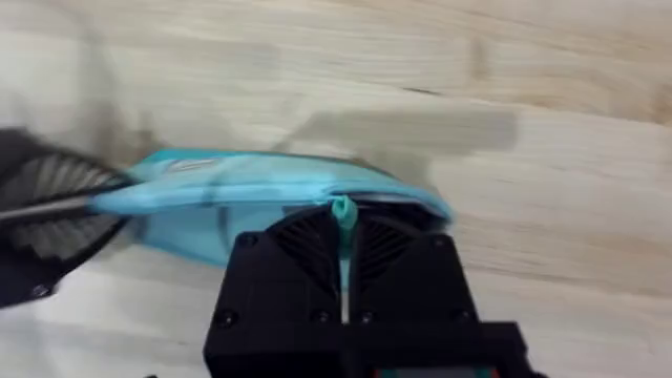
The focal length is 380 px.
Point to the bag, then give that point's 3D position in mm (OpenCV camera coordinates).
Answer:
(242, 194), at (-55, 6, 213)

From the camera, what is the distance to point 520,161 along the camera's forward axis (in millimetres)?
306

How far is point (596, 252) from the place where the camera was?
12.25 inches

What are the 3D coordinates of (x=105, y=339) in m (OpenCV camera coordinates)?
(-0.194, 0.129, 0.317)

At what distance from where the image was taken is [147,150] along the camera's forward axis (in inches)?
12.08

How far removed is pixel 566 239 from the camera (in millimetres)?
311

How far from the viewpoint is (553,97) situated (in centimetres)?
30.3

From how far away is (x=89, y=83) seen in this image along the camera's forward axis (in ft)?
0.996

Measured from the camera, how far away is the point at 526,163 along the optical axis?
306 millimetres

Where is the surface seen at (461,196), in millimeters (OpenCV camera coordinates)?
(97, 11, 308)

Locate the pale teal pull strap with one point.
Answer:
[343,214]

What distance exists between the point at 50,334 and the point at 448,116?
370 millimetres

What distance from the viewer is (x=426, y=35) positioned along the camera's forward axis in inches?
11.82

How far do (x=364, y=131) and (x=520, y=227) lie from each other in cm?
14.7

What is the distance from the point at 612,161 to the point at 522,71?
4.02 inches

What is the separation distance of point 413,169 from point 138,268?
237mm
